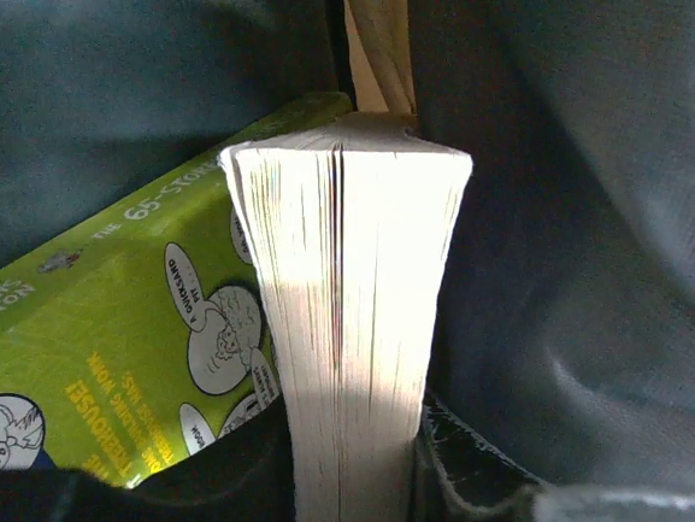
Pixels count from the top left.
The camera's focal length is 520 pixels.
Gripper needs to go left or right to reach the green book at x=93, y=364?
Left.
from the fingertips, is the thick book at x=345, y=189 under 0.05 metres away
No.
